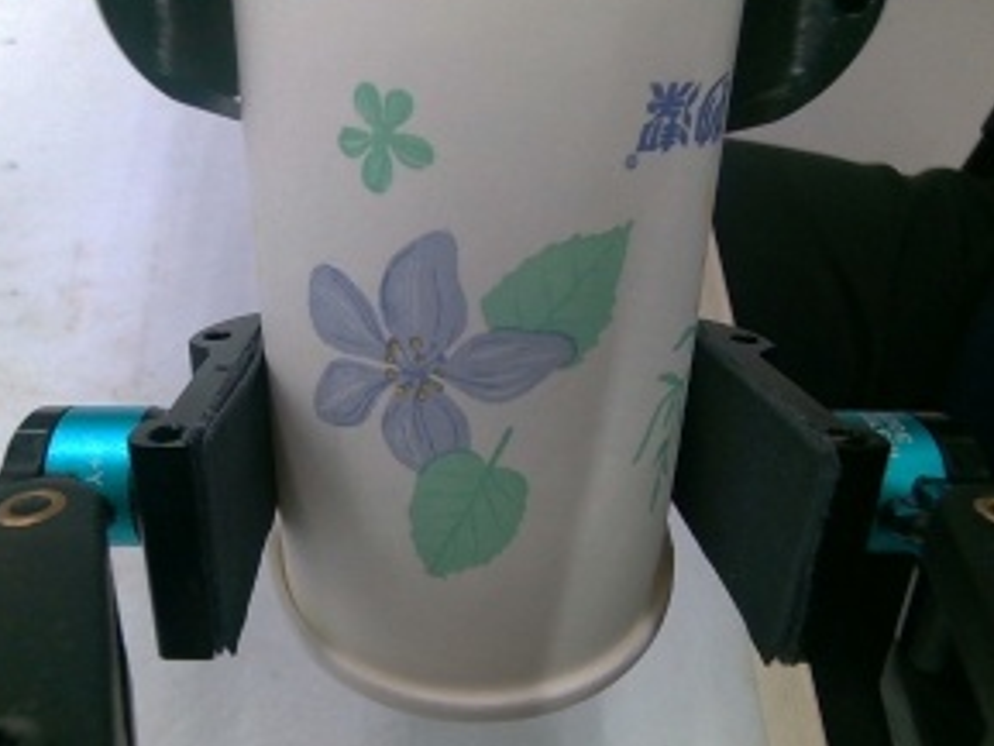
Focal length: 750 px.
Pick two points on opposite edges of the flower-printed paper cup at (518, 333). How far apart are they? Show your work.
Physical size: about 4.5 cm
Opposite edges: (266, 333), (693, 333)
Size in pixels = 693 - 266 = 427 px
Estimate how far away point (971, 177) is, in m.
0.339
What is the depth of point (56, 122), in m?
0.233
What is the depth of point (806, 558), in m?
0.070
